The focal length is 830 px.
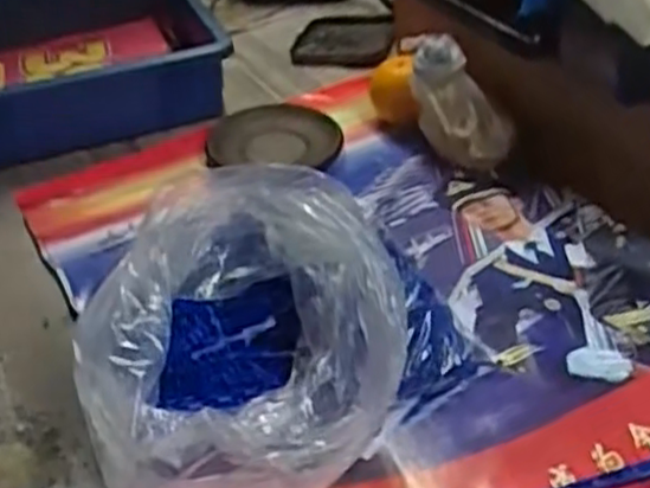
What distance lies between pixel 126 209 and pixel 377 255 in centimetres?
30.9

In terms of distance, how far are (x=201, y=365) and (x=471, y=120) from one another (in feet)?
0.928

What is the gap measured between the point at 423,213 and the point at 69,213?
0.289 metres

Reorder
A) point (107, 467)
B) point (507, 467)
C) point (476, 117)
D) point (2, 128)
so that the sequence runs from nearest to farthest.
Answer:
point (107, 467), point (507, 467), point (476, 117), point (2, 128)

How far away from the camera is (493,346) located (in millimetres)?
504

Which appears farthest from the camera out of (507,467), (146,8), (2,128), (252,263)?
(146,8)

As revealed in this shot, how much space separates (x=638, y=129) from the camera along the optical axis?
536 mm

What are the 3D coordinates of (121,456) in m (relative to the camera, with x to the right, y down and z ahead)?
(-0.094, 0.098, 0.386)

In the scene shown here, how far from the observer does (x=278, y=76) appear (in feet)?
2.806

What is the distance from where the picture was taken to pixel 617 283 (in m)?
0.538

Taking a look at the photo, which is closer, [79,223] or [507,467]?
[507,467]

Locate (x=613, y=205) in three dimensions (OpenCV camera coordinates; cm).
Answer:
(20.4, -2.7, 58.7)

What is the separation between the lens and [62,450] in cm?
47.8

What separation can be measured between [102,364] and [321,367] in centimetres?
11.1

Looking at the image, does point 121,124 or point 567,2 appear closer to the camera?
point 567,2

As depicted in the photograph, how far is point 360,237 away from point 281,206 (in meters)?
0.077

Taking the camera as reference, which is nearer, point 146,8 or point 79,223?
point 79,223

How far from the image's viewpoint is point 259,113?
29.36 inches

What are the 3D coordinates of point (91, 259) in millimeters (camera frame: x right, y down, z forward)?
(-173, 12, 614)

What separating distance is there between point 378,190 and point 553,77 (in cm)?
15.4

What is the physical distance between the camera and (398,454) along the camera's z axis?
44.6 cm

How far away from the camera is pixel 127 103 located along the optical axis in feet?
2.311

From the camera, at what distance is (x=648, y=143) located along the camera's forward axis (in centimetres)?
53.7
